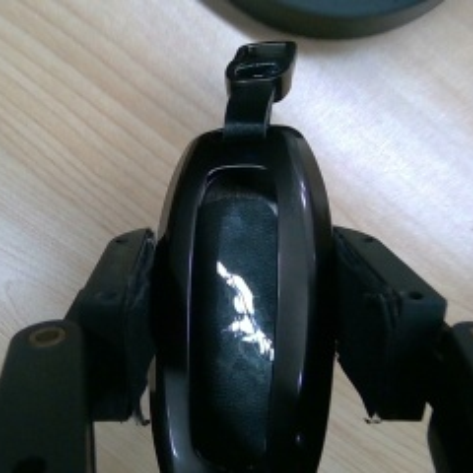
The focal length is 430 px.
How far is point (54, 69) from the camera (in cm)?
21.4
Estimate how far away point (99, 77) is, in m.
0.212
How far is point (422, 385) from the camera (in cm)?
7.1
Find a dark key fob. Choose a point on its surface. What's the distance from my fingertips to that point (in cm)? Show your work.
Where the fingertips would meet: pixel (236, 261), depth ≈ 11.2 cm
Dark key fob: pixel (241, 326), depth ≈ 8.2 cm
Forward = object depth - fingertip depth = 8.2 - 11.2 = -3.0 cm
Right of the fingertips ≈ -0.1 cm
Down from the fingertips ≈ 1.1 cm
Straight-line distance = √(forward² + right² + down²) = √((-3.0)² + (-0.1)² + 1.1²) = 3.2 cm
